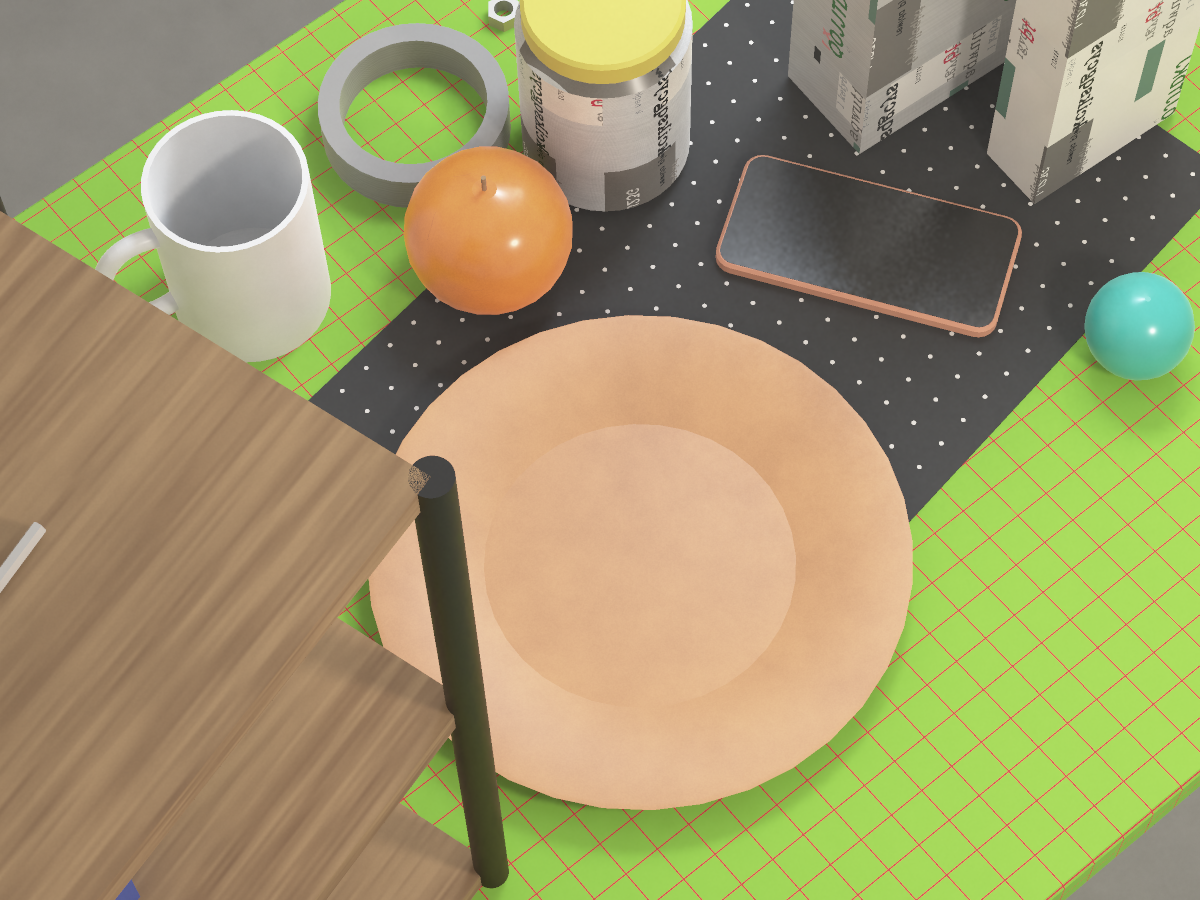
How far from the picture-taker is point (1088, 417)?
54.62 inches

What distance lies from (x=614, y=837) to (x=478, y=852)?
0.079m

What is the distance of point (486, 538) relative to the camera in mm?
1357

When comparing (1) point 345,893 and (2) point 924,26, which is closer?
(1) point 345,893

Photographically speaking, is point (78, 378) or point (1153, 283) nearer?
point (78, 378)

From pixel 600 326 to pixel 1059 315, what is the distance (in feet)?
0.755

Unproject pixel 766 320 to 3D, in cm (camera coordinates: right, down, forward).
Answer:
(8.3, -6.5, 141.4)

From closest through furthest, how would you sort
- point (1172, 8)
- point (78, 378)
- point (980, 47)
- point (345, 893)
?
point (78, 378) < point (345, 893) < point (1172, 8) < point (980, 47)

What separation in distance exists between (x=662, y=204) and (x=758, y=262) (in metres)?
0.063

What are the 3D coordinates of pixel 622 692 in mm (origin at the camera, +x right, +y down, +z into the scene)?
(10, 113, 1319)

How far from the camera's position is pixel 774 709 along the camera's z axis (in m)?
1.307

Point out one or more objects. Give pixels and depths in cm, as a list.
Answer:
- phone (869, 245): 142.3 cm

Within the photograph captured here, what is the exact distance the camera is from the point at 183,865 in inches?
42.23

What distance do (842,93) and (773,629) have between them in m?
0.287

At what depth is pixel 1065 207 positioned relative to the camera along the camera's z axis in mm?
1442

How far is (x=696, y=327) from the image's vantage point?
4.576 ft

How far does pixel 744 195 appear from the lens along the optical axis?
1.438 meters

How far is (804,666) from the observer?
131.7cm
